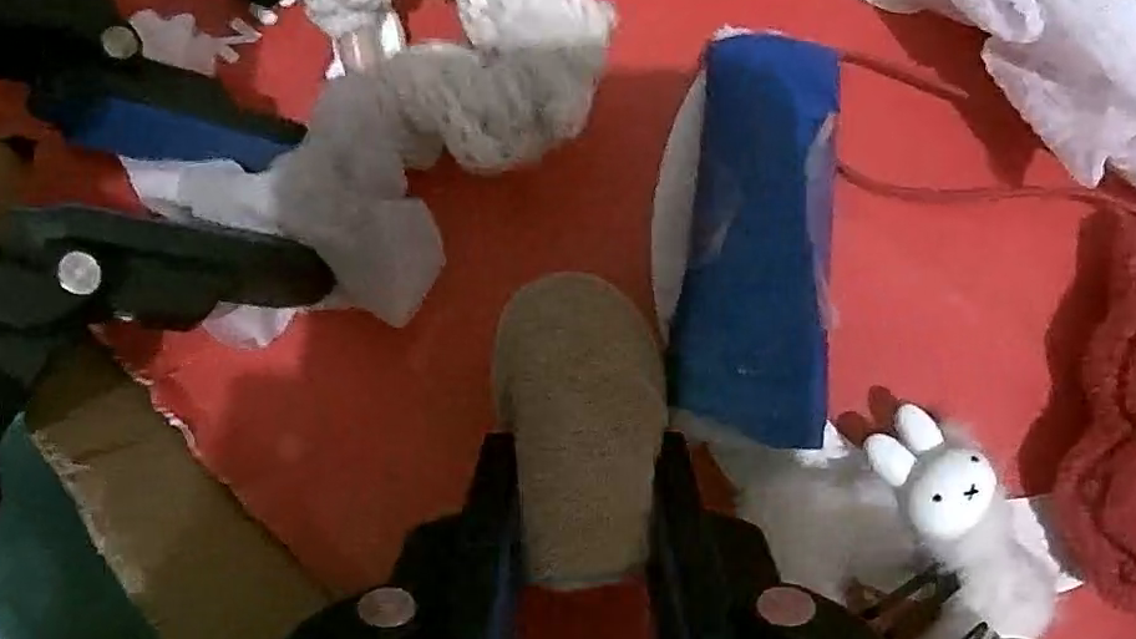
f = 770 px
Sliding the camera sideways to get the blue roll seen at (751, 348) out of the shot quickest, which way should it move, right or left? left
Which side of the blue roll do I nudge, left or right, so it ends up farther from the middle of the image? left
